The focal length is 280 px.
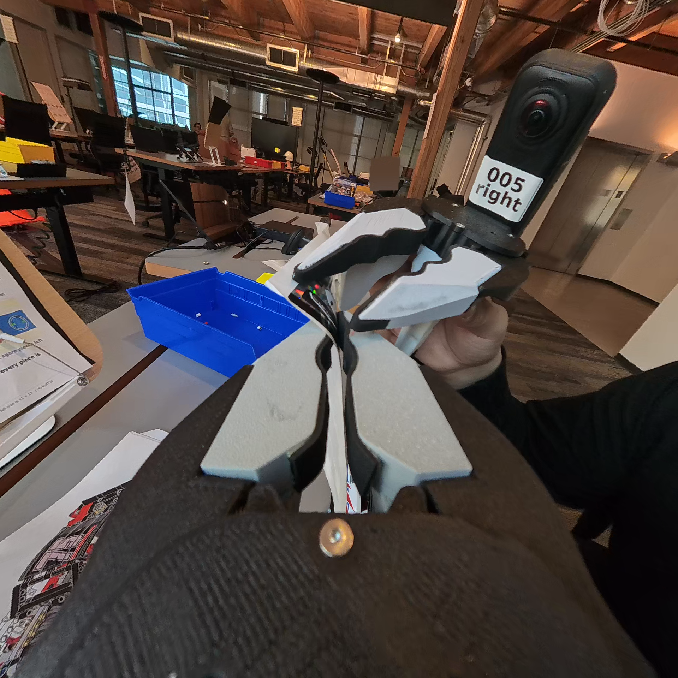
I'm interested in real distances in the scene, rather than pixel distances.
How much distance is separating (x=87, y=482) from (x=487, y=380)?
0.448 meters

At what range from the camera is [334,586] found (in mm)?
44

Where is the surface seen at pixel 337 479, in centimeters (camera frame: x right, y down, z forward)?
(-0.1, 6.7, 13.7)

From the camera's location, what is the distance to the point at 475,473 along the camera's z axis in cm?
6.4

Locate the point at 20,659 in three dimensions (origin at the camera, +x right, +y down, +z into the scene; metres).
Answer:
(-0.216, 0.217, 0.192)

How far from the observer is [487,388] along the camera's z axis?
0.286 meters

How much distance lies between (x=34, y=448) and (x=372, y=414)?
47.6cm

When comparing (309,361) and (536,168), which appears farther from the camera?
(536,168)

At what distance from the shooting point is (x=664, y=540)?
0.769ft

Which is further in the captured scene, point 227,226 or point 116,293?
point 116,293

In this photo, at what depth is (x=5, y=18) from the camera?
4.458 m

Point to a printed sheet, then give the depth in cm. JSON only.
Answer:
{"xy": [47, 569], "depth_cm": 24.3}

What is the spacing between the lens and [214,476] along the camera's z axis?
6.4 cm

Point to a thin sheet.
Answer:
(335, 422)

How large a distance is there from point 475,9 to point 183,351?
418.3cm

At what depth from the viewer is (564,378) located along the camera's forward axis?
7.045ft

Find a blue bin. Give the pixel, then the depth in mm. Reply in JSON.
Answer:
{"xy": [220, 319], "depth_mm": 675}

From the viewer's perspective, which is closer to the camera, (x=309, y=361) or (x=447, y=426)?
(x=447, y=426)

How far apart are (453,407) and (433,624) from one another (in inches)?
1.92

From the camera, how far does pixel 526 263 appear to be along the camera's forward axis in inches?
6.56
